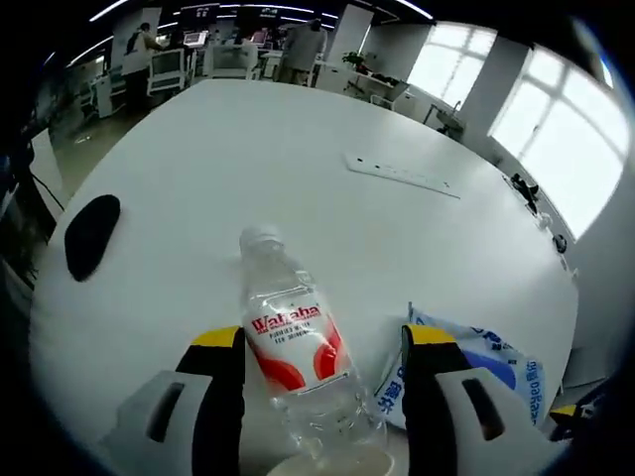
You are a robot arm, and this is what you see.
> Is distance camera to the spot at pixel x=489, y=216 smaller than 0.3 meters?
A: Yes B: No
B
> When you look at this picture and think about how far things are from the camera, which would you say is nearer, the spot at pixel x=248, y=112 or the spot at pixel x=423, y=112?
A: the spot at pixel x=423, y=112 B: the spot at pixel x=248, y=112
B
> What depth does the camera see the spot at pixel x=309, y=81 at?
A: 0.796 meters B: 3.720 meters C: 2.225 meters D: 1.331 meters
C
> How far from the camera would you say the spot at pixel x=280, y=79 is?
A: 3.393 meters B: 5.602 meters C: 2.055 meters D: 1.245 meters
C
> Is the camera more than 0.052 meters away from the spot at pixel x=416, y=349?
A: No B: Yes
B
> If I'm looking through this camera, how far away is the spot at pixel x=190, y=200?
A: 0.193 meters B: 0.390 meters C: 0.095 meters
A
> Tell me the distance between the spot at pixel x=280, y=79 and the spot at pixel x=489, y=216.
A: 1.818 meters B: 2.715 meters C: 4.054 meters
B
